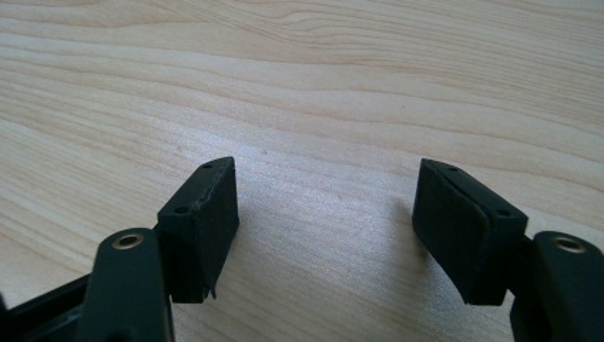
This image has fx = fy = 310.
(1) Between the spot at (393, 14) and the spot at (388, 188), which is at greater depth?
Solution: the spot at (393, 14)
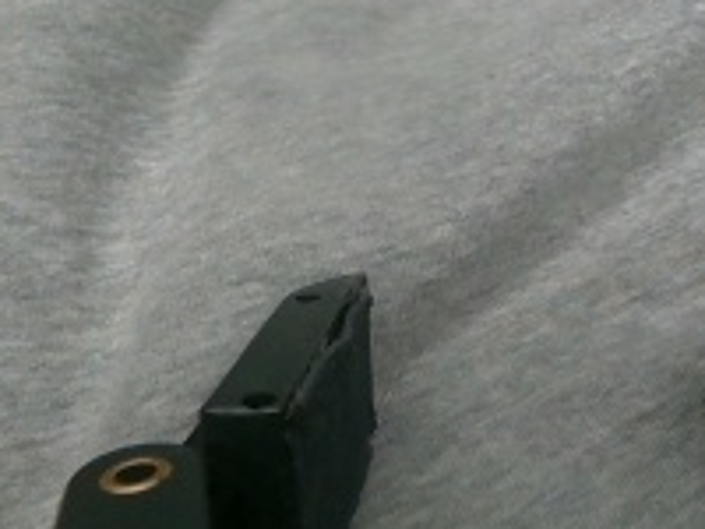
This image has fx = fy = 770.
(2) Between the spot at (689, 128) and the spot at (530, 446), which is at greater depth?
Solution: the spot at (689, 128)
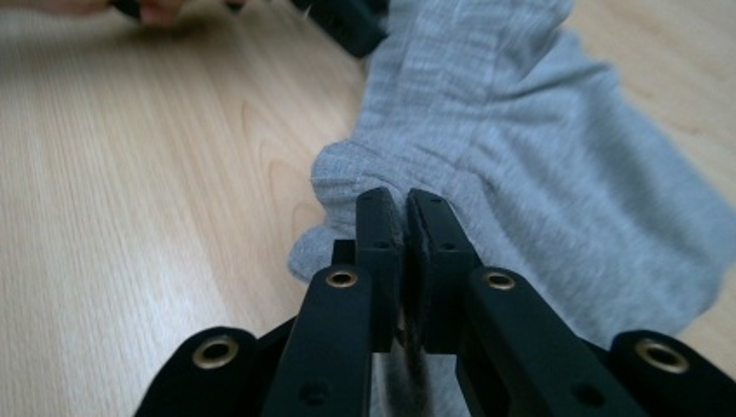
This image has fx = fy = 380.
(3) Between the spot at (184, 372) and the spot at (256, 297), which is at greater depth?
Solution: the spot at (256, 297)
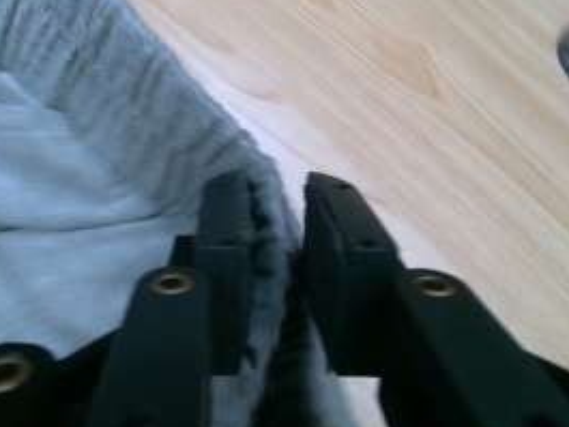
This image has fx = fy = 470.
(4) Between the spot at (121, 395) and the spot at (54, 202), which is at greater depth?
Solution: the spot at (54, 202)
